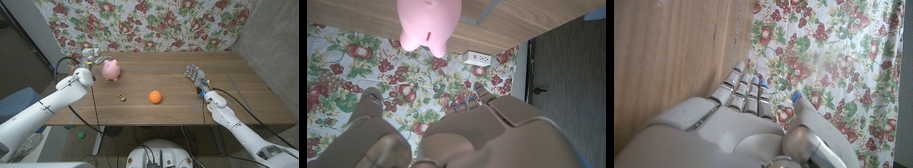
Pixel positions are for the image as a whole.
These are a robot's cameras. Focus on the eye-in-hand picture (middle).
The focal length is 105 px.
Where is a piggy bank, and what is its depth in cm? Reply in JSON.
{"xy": [429, 21], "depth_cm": 16.7}
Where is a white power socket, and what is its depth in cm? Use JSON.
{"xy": [482, 58], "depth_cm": 55.5}
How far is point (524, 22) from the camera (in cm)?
29.7
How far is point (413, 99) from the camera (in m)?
0.507
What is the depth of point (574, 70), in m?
1.112
